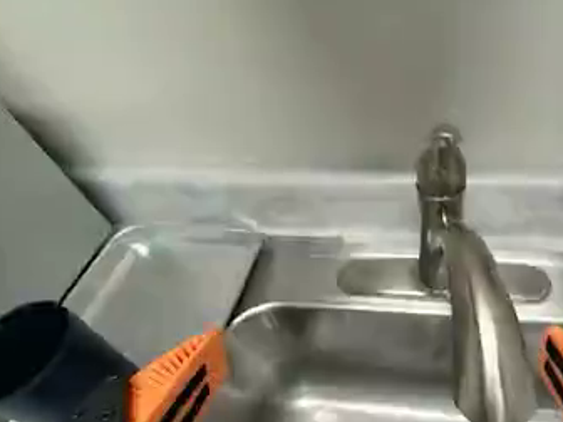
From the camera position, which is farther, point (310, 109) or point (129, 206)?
point (129, 206)

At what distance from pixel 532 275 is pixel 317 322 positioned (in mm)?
278

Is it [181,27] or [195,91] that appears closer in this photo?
[181,27]

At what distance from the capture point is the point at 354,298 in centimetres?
48.7

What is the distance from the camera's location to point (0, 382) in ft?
1.23

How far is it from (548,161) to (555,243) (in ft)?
0.36

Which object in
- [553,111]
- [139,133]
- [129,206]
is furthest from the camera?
[129,206]

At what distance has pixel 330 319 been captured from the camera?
508 mm

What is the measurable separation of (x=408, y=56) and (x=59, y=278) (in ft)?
1.66

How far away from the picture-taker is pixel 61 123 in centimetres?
63.2

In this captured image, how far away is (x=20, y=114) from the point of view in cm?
64.1

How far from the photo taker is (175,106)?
1.793 feet

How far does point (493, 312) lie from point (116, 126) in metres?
0.54

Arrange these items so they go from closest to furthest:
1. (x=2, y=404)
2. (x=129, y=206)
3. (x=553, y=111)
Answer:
(x=2, y=404) < (x=553, y=111) < (x=129, y=206)

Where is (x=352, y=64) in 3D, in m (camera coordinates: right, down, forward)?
(0.076, -0.153, 0.428)

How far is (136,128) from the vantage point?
59.5cm

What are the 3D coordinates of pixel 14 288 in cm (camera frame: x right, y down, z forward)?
(-29.6, 9.2, 53.3)

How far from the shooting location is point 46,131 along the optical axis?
651mm

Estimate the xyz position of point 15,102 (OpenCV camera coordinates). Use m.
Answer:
(-0.335, -0.137, 0.627)

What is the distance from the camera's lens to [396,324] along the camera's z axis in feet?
1.56

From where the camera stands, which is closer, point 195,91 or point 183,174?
point 195,91

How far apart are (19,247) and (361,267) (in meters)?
0.40

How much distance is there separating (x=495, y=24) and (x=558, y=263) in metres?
0.29
